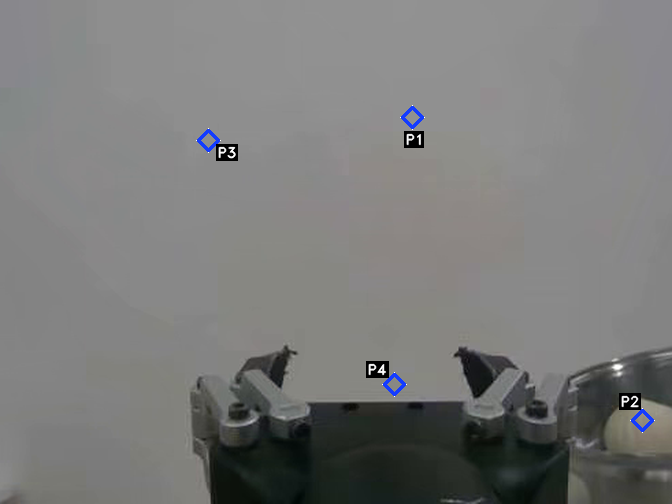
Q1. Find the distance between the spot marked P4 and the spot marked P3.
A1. Approx. 0.43 m

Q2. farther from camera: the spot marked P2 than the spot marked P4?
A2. No

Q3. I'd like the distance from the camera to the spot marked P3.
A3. Approx. 0.63 m

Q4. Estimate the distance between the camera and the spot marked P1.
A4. Approx. 0.63 m

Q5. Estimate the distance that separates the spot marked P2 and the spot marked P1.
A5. Approx. 0.45 m

